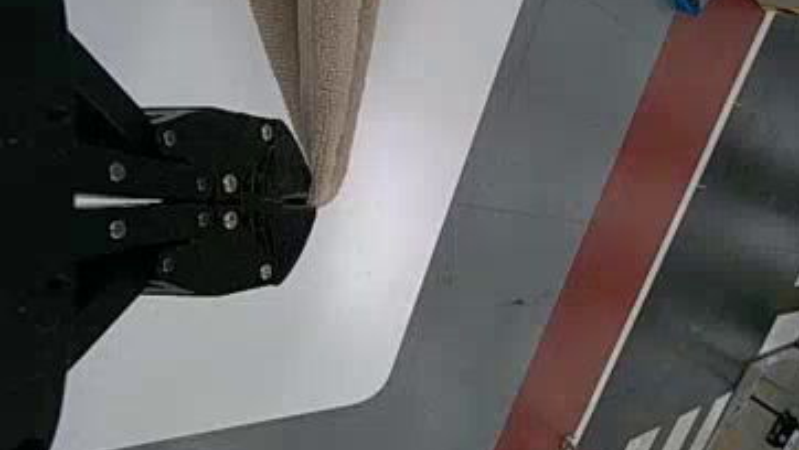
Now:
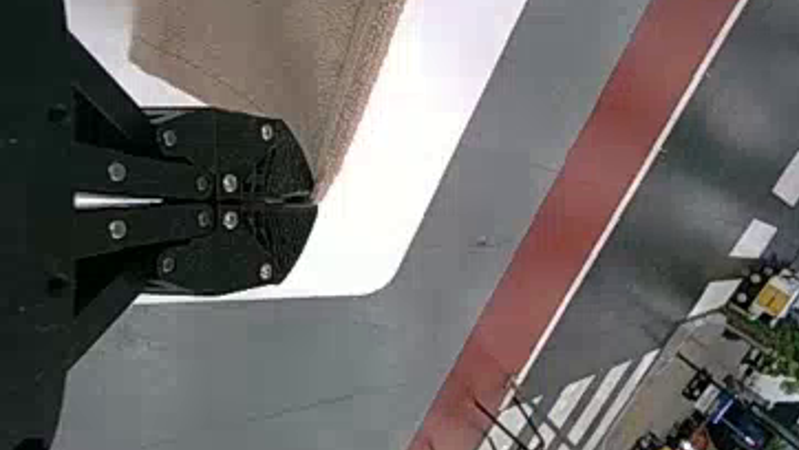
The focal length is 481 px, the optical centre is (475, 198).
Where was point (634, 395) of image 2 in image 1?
[709, 446]
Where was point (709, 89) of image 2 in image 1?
[743, 117]
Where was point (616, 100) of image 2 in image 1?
[643, 141]
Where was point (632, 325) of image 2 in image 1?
[696, 368]
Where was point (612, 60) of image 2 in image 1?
[632, 103]
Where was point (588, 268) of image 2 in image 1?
[637, 312]
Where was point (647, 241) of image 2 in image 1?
[699, 279]
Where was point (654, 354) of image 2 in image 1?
[726, 398]
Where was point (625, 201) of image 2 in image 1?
[668, 241]
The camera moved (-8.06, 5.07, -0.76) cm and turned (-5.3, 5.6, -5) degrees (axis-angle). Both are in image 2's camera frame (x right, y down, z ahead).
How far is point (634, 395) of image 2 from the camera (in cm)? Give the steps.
Match in image 1: (709, 446)
Lens distortion: small
Corrected for the turn = (709, 446) rotated by (5.3, -5.6, 5) degrees = (626, 400)
Disparity in x = 626 - 634 = -8 px, too small to triangulate
Estimated depth: about 622.4 cm
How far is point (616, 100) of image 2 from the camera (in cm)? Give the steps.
Match in image 1: (643, 141)
Lens distortion: small
Corrected for the turn = (643, 141) rotated by (5.3, -5.6, 5) degrees = (600, 110)
Disparity in x = 600 - 616 = -16 px
Pixels from centre = 600 - 475 = 125 px
Depth = (focal length * move right - pixels from centre * move ahead) / disparity = (481 * (-8.06) - 125 * (-0.76)) / (-16) = (-3876.86 - (-95)) / (-16) = -3781.86 / (-16) = 236.4 cm
